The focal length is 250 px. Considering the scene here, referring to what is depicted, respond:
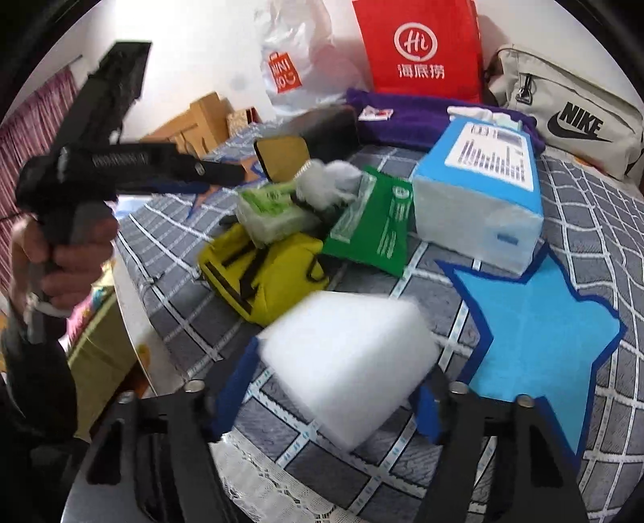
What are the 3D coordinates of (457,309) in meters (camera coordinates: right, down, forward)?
(0.077, 0.021, 0.132)

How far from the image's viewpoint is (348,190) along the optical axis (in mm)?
198

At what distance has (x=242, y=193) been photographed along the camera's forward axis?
18.7 centimetres

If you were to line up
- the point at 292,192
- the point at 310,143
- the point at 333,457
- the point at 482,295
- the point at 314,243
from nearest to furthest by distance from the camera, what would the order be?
the point at 333,457 → the point at 482,295 → the point at 314,243 → the point at 292,192 → the point at 310,143

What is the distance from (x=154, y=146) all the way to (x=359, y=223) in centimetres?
14.3

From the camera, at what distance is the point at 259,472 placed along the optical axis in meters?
0.10

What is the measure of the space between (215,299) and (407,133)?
282mm

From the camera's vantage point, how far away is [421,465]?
0.269ft

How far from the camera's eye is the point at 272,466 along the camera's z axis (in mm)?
96

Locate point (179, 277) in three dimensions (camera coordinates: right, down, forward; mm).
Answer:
(-143, 4, 210)

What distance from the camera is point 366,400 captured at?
66 mm

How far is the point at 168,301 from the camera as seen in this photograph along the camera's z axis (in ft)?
0.63

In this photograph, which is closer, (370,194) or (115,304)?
(370,194)

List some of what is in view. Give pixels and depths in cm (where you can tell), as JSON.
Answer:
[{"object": "white foam block", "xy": [347, 362], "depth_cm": 6.7}, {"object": "yellow mesh pouch", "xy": [266, 277]}]

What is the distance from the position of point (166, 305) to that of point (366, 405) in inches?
7.75

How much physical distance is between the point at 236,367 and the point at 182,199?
365 mm

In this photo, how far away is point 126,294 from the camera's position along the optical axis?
23.1 centimetres
